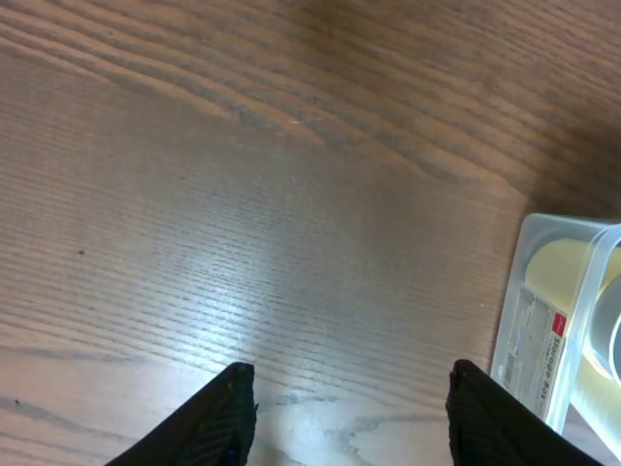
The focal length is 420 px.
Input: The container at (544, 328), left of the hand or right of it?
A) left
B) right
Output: B) right
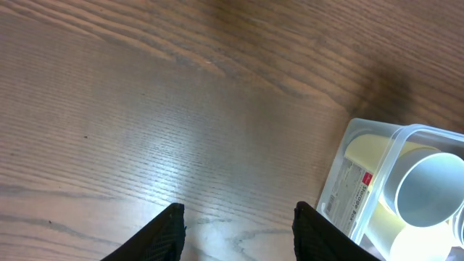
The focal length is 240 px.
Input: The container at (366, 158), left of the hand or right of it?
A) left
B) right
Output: B) right
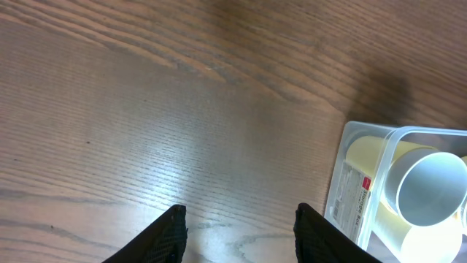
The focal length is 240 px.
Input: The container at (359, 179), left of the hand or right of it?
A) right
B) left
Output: A) right
